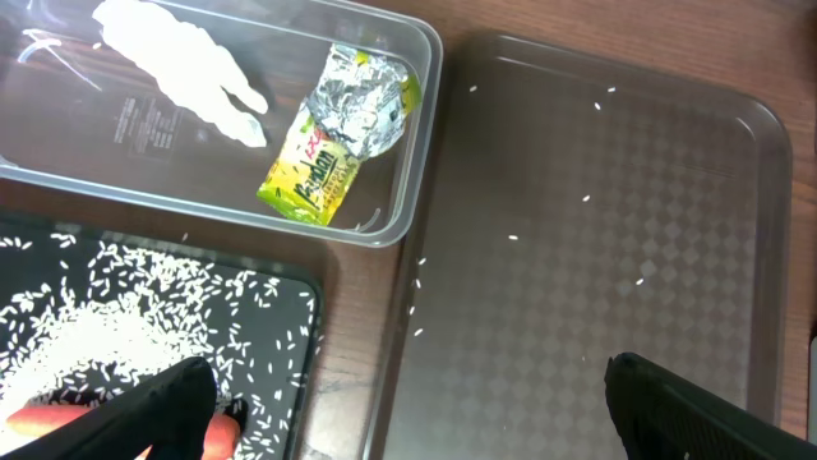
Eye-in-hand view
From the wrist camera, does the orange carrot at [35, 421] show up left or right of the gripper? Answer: left
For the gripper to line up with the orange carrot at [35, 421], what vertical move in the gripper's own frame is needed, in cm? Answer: 14.8 down
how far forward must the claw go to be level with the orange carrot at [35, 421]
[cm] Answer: 10.7
